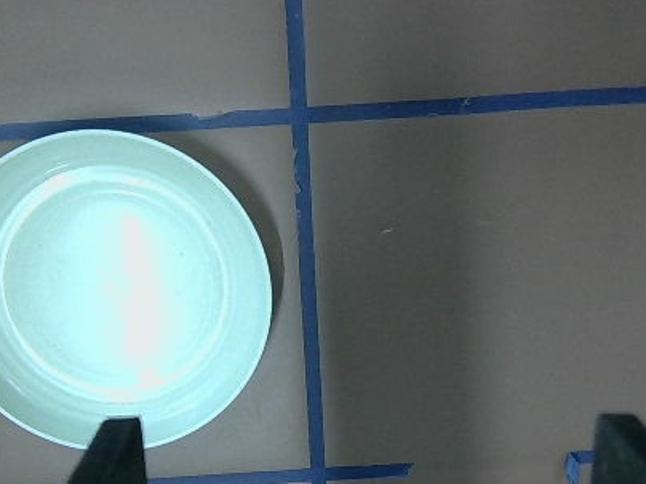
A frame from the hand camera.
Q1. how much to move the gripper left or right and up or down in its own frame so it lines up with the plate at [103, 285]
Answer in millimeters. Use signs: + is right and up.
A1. [-148, -42]

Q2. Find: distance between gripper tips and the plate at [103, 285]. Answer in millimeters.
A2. 334

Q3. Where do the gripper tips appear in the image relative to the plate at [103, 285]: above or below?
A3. below

